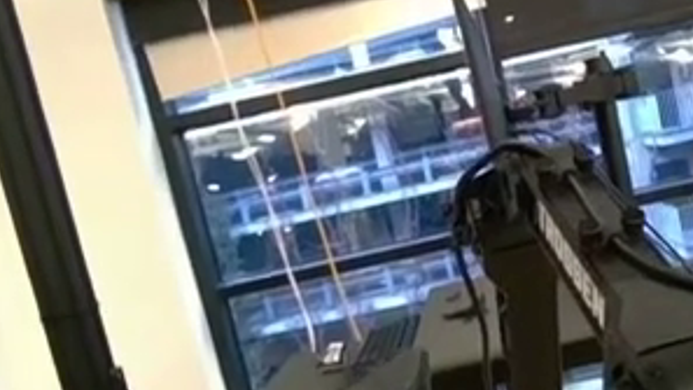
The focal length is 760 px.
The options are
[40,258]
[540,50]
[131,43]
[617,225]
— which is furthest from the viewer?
[131,43]

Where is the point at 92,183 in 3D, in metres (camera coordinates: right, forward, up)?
(-1.133, 3.789, 0.043)

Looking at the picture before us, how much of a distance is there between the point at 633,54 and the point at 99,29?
2528 mm

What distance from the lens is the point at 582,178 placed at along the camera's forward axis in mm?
424

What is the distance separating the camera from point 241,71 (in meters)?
3.901

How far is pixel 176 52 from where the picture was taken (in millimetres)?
3984

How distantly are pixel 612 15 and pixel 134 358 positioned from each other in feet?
9.071

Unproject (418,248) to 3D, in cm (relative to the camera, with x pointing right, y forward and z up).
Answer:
(36.6, 372.9, -26.5)

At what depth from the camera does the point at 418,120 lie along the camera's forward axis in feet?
12.195

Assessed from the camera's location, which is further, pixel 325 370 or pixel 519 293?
pixel 325 370

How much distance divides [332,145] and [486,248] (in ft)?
10.910

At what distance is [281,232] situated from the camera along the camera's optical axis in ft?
12.707

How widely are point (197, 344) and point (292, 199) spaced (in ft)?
2.749

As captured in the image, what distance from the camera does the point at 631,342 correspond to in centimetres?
32.2

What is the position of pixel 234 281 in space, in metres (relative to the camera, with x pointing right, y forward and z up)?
(-0.534, 3.944, -0.437)

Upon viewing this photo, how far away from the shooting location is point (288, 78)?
151.69 inches

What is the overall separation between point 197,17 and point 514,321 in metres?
3.624

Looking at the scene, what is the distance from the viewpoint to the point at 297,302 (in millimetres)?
3851

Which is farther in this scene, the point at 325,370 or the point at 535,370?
the point at 325,370

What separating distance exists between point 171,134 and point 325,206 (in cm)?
83.5

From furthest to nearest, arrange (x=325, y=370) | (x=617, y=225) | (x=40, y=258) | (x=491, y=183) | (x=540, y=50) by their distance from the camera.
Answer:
(x=540, y=50), (x=325, y=370), (x=40, y=258), (x=491, y=183), (x=617, y=225)

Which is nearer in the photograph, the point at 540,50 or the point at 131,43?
the point at 540,50

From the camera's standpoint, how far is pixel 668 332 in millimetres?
316
